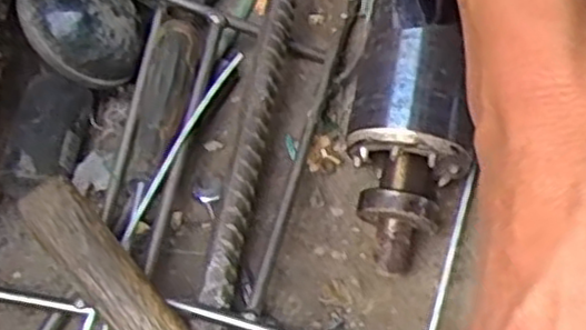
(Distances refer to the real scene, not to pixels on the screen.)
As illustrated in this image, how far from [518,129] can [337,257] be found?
266mm

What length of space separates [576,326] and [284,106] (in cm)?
34.8

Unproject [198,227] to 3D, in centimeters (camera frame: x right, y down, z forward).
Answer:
(-5.9, 3.9, 48.7)

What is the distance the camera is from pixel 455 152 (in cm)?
42.3

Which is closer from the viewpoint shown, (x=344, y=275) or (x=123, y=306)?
(x=123, y=306)

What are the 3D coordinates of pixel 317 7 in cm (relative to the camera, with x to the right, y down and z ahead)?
(1.8, -11.7, 56.6)

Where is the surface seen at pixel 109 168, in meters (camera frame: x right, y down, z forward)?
(-0.115, 0.002, 0.486)

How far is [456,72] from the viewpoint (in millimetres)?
423

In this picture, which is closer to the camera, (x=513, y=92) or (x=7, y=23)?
(x=513, y=92)

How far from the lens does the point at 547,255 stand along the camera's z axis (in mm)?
191

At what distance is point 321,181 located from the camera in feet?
1.61

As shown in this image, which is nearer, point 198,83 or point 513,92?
point 513,92

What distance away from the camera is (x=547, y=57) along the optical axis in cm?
20.5

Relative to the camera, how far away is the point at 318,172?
49.2cm

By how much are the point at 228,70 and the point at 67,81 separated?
0.10 m

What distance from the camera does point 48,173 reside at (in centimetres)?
46.4

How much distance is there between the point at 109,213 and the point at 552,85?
1.089 feet

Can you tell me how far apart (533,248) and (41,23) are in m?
0.38

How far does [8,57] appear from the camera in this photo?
49.6 centimetres

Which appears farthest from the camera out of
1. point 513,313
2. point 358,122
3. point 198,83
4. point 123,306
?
point 198,83

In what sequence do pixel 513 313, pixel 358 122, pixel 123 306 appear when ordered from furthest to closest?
1. pixel 358 122
2. pixel 123 306
3. pixel 513 313

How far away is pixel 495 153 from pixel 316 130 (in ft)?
0.94

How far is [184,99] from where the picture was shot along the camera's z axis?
1.583 feet
